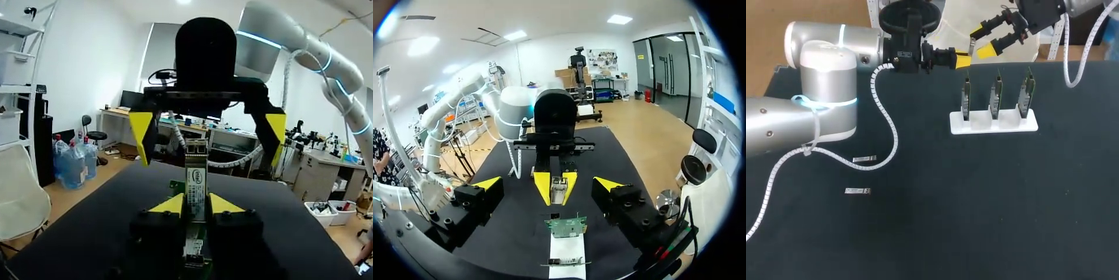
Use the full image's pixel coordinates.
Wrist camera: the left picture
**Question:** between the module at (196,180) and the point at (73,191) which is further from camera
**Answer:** point at (73,191)

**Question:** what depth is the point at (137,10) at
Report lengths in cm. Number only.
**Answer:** 234.5

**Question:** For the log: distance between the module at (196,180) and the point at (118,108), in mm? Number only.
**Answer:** 3197

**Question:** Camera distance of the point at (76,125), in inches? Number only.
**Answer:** 84.8

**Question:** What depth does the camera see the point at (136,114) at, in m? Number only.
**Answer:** 0.149

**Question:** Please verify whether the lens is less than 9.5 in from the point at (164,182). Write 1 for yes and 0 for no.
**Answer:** 0

